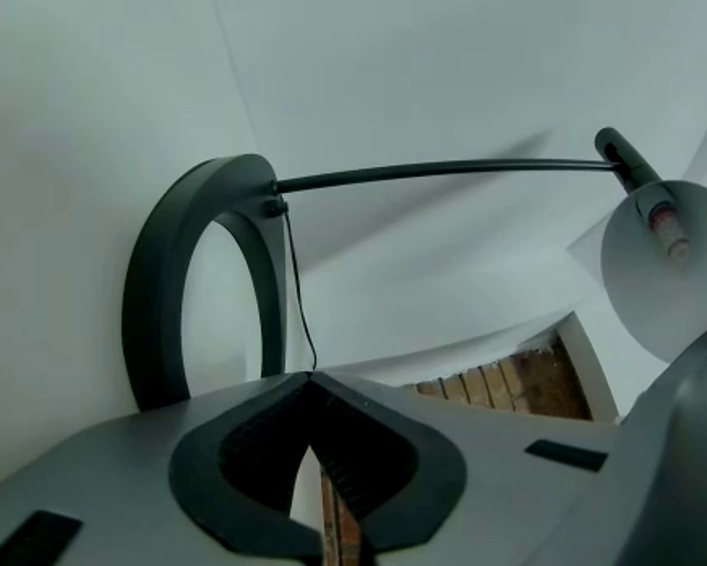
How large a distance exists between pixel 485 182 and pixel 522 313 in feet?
0.934

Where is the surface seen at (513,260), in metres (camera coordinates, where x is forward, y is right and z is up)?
(0.524, 0.364, 0.044)

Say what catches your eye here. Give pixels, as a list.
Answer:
- thin black cord (297, 279)

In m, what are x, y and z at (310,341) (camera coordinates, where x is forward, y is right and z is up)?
(0.391, -0.068, -0.096)

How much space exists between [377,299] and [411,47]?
0.393 metres

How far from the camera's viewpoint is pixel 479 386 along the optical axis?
0.562 meters

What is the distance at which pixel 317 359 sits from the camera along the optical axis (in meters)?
0.410

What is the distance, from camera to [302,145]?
9.26 inches

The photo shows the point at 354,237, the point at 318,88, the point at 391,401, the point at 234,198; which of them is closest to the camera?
the point at 391,401

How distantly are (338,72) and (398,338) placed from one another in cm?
39.8

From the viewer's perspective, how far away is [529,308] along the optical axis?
467mm

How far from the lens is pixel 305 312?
457mm

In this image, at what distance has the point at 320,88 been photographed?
0.628ft

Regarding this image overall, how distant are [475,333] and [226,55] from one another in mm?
532

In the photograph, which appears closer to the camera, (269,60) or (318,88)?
(269,60)

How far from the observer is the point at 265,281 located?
166 millimetres

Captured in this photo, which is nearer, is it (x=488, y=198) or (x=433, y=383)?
(x=488, y=198)

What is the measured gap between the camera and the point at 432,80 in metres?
0.203
